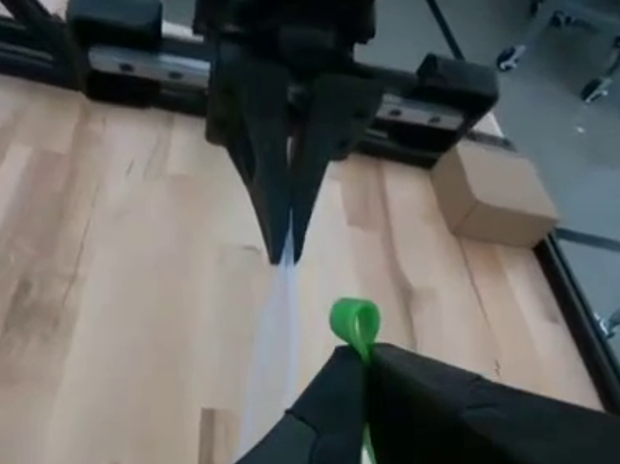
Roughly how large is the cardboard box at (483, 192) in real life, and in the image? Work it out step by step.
Real size ≈ 13.3 cm
Edge pixels: (433, 182), (555, 207)
Size in the image = sqrt((555 - 433)^2 + (207 - 182)^2) = 125 px
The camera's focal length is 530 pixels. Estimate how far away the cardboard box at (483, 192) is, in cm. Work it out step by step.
Depth = focal length * real size / size in the image = 530 * 13.3 / 125 = 56.4 cm
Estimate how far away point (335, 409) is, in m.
0.076
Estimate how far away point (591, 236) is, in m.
2.100
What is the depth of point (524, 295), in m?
0.543
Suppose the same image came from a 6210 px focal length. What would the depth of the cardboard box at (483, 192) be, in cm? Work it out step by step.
Depth = focal length * real size / size in the image = 6210 * 13.3 / 125 = 660.7 cm
